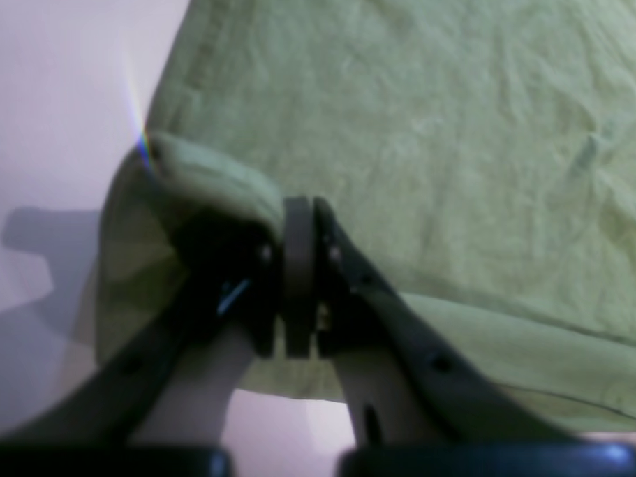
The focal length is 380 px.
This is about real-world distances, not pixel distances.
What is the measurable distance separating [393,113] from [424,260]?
7.8cm

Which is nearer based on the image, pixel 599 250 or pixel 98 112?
pixel 98 112

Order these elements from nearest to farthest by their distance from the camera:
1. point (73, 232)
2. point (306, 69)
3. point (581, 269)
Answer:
point (73, 232) < point (306, 69) < point (581, 269)

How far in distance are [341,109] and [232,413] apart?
0.147 meters

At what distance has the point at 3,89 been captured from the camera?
0.121 metres

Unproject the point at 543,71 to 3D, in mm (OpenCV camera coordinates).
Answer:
(148, -110, 260)

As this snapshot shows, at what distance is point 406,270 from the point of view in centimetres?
20.1

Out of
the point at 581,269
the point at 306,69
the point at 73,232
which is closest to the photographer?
the point at 73,232

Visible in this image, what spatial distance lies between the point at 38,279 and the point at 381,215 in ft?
0.487

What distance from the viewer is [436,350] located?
0.069 m

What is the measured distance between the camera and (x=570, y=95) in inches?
10.82

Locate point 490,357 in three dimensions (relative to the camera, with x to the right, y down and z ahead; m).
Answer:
(0.100, 0.070, 0.228)

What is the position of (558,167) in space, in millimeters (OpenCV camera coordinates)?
(162, -48, 269)

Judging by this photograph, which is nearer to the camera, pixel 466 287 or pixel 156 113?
pixel 156 113

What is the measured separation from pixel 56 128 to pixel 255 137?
7.5cm

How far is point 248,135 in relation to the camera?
0.537ft

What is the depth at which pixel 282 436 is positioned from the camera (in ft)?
0.543

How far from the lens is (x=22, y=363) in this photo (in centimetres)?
12.3

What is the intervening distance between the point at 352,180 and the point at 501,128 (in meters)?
0.115

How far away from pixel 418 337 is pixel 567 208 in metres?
0.256

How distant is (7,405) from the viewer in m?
0.121

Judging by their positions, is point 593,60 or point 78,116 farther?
point 593,60

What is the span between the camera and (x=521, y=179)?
24.9cm
